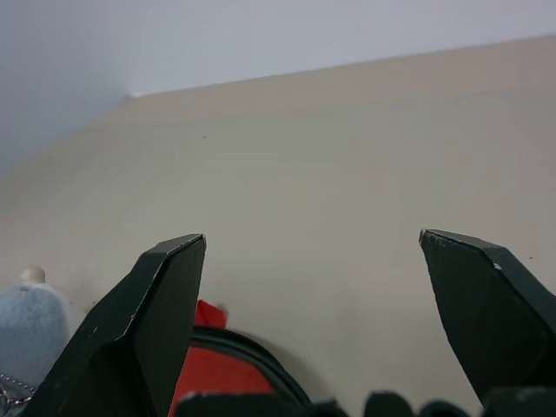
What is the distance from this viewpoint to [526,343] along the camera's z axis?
62 millimetres

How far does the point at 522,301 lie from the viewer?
6.3 centimetres

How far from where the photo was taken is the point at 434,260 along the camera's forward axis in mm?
97

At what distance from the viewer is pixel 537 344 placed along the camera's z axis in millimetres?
61

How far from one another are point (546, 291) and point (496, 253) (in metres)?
0.01

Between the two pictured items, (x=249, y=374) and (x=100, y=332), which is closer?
(x=100, y=332)

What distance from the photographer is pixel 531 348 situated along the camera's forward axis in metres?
0.06

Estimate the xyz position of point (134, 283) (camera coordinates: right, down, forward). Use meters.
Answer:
(-0.028, 0.015, 0.067)

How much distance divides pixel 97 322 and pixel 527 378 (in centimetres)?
7.8

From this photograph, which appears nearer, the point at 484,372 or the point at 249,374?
the point at 484,372

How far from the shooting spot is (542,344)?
6.2cm

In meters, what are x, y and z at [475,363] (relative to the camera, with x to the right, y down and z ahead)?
(0.046, 0.035, 0.077)

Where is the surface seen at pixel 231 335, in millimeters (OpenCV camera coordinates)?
(-25, 76, 204)

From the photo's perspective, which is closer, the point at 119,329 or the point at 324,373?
the point at 119,329

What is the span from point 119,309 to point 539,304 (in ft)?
0.25

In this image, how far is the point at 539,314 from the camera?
0.06m

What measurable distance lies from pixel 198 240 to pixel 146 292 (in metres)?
0.04

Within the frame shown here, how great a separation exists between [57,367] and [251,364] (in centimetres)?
14.5

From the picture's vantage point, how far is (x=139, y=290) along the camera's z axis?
65 millimetres

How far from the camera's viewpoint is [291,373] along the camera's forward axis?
192 millimetres
